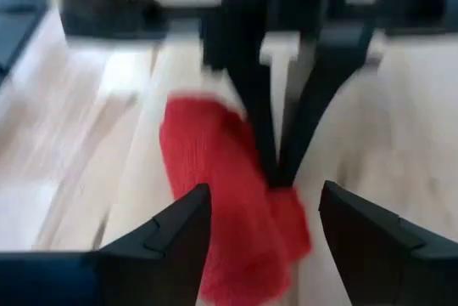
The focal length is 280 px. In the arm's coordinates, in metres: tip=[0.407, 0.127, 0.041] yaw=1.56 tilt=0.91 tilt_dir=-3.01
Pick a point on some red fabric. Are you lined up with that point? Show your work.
Red fabric: at (259, 241)
Going straight down, the gripper lands at: (272, 217)
Gap right in the image ≈ -0.006 m
Gap up in the image ≈ -0.013 m
Image right, in the arm's axes = (cos(yaw), sin(yaw)) = (cos(1.56), sin(1.56)) = (0.011, 1.000)
Image up, in the arm's axes = (-sin(yaw), cos(yaw)) = (-1.000, 0.011)
Move = gap right × image right + gap up × image up = -0.006 × (0.011, 1.000) + (-0.013) × (-1.000, 0.011) = (0.013, -0.006) m
New position = tip + move = (0.407, 0.127) + (0.013, -0.006) = (0.420, 0.121) m
Distance to move = √(0.013² + (-0.006)²) = 0.014 m
Lined up (within 0.02 m)? 0.014 < 0.02, so yes
